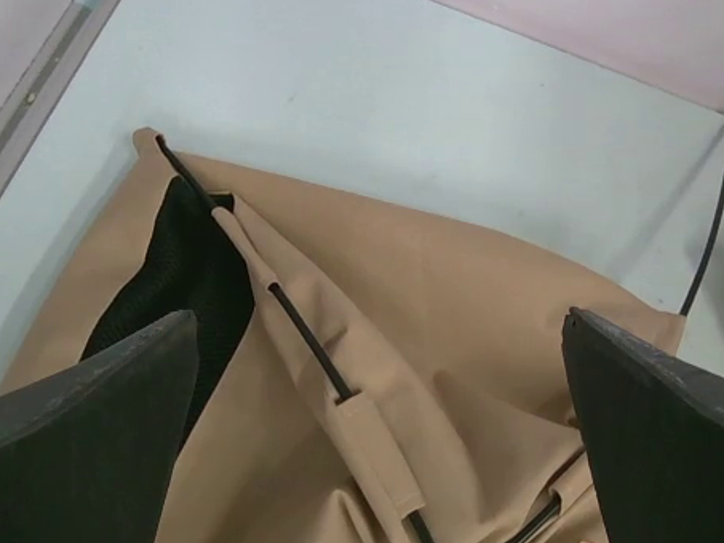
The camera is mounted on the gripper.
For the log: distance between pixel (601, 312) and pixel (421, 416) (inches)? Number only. 6.1
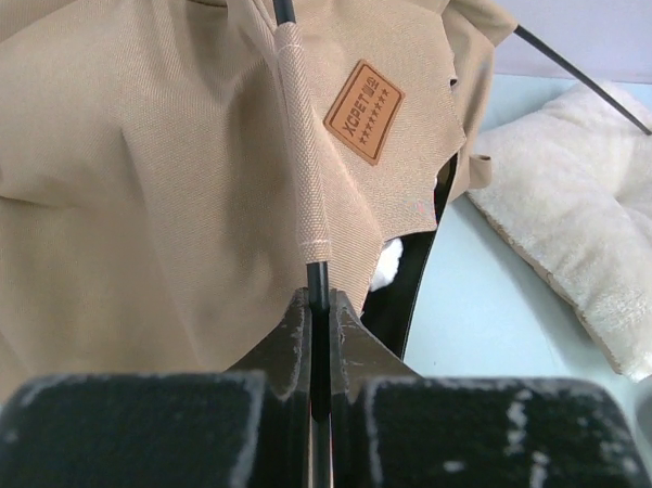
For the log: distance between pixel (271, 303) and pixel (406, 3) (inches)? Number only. 7.7
